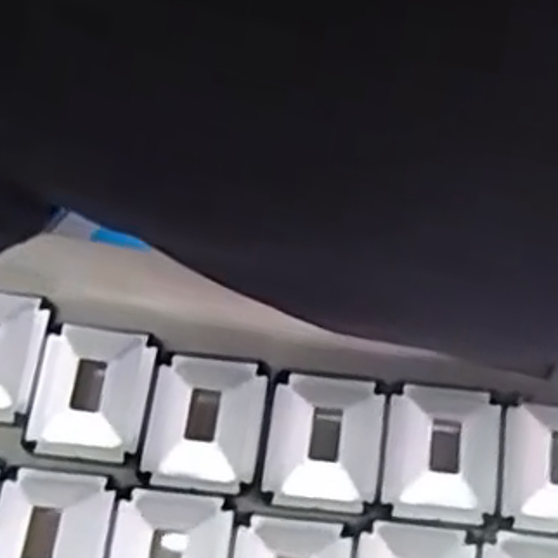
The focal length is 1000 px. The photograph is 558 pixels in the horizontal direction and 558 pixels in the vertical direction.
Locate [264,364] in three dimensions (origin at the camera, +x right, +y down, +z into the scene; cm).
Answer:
(-0.8, 5.2, 61.7)

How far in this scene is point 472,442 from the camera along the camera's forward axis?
0.577 metres

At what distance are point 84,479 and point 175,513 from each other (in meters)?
0.059

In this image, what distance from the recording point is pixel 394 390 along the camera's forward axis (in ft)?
1.974

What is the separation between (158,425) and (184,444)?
0.021m

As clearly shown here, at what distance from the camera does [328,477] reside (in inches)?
22.95

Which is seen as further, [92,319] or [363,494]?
[92,319]

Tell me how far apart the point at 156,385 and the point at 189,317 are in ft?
0.171

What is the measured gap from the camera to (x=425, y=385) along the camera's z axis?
1.965ft

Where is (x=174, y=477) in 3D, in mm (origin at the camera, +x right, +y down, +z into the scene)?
(-61, 116, 599)

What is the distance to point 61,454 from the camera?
60.6 cm

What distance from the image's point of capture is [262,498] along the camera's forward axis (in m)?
0.587

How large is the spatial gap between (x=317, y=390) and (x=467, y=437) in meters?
0.092

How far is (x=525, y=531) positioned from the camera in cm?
57.1

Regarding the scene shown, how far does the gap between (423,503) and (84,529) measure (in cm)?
19.3

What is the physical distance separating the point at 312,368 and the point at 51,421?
0.520 feet

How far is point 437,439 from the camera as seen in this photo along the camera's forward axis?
57.8 cm

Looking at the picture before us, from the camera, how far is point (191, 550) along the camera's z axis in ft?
1.875

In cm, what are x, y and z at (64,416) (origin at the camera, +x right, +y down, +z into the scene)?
(-12.7, 8.2, 61.2)
